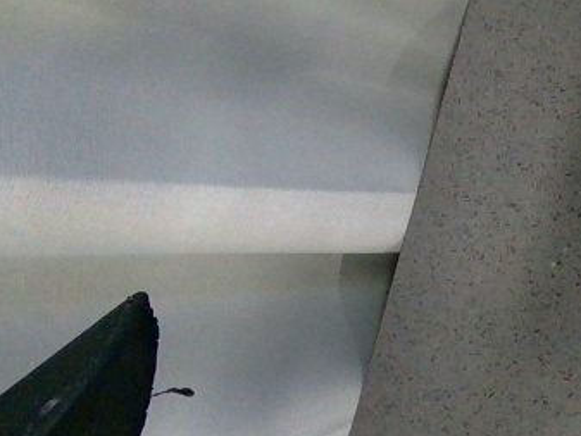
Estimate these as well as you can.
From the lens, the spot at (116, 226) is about twenty-nine centimetres away.
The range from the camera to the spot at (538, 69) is thirty-five centimetres.
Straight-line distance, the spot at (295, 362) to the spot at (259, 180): thirteen centimetres.
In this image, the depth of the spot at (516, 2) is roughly thirty-six centimetres.
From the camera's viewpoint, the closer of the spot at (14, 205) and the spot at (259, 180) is the spot at (14, 205).
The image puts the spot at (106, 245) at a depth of twenty-nine centimetres.
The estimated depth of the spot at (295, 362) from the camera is forty centimetres.
